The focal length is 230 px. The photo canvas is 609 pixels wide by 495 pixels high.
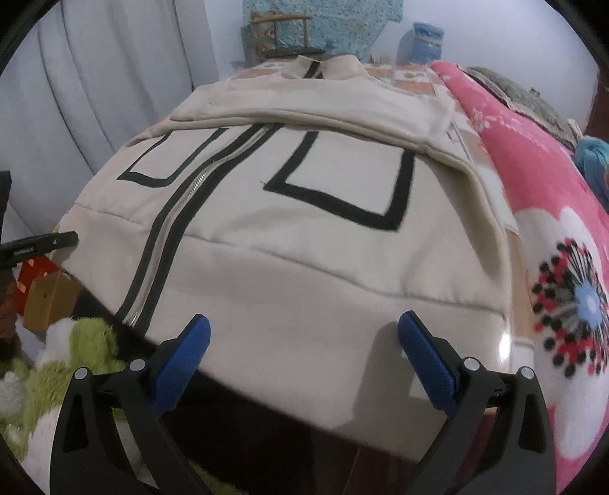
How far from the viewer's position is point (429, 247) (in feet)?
0.484

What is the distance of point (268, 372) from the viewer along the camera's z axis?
0.383ft

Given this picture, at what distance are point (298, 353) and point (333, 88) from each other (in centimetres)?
36.6

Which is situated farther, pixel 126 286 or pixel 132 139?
pixel 132 139

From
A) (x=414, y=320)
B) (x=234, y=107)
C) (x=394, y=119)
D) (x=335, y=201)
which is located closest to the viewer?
(x=414, y=320)

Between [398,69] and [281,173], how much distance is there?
1.942 feet

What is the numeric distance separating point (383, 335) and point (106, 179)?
15.30 inches

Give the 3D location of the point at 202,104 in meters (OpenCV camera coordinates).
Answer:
(-0.166, -0.246, 0.311)

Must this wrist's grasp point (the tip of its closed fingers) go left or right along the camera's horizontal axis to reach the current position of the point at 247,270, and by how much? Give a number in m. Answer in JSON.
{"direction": "left", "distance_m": 0.036}

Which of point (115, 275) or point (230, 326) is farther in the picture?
point (115, 275)

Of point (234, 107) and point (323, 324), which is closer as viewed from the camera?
point (323, 324)

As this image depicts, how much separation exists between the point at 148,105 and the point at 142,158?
136.5 cm

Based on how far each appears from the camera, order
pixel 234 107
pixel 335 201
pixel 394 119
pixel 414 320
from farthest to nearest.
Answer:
pixel 234 107, pixel 394 119, pixel 335 201, pixel 414 320

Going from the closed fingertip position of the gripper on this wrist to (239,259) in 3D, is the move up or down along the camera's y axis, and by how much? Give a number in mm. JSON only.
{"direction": "up", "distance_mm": 32}

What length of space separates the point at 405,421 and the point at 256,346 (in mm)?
95

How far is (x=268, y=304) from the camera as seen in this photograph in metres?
0.142

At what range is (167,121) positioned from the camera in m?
0.309

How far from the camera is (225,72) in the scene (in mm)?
1450

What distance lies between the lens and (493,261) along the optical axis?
0.386 feet

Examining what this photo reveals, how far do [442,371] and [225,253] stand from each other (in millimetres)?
143

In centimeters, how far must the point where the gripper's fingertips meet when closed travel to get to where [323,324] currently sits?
1.3

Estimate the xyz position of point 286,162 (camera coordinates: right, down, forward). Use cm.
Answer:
(-1.4, -8.7, 21.5)

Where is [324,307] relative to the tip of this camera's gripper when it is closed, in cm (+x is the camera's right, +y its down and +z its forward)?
(1.3, -0.4, 0.6)

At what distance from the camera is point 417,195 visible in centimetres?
18.1

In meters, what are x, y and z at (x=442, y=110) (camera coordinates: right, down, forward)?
(0.209, -0.210, 0.256)

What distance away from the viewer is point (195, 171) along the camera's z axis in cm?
20.8

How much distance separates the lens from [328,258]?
0.148 m
